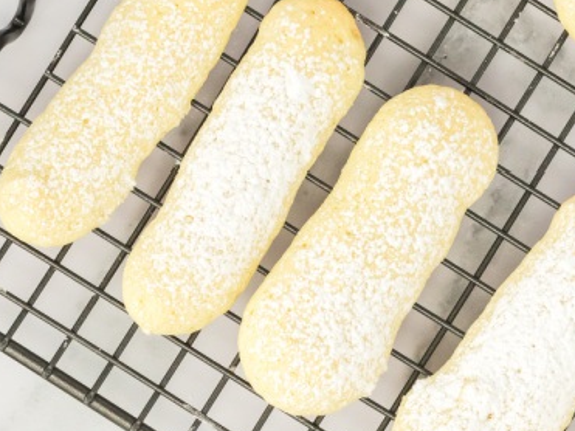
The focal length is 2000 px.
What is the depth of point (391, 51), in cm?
56.4
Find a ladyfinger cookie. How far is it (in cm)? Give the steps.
Location: (247, 168)
Edge pixels: (151, 332), (340, 3)
Size in the image = sqrt((340 - 151)^2 + (332 - 3)^2) = 379 px
Physical size: about 10.2 cm
Depth = focal length * physical size / size in the image = 2000 * 10.2 / 379 = 53.8 cm
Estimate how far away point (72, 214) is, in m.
0.542
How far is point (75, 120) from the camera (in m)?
0.542
